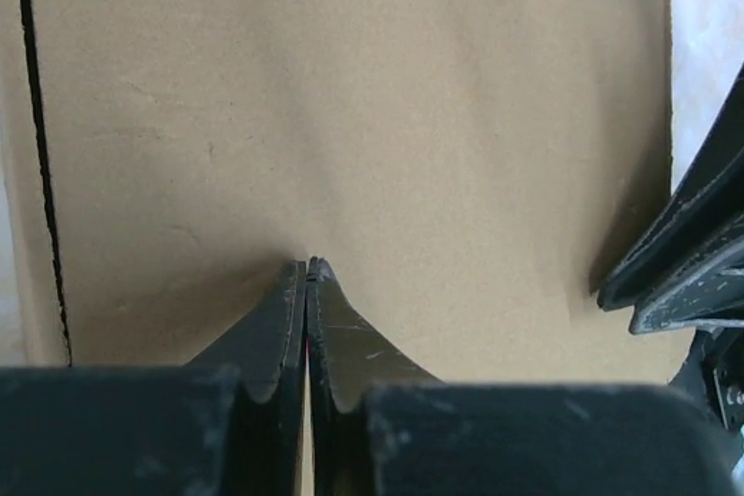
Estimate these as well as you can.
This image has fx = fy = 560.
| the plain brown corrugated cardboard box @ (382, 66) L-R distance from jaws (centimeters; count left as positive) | -2 |
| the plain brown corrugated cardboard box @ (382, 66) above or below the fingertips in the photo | above |
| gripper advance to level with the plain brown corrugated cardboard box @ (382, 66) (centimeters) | 6 |
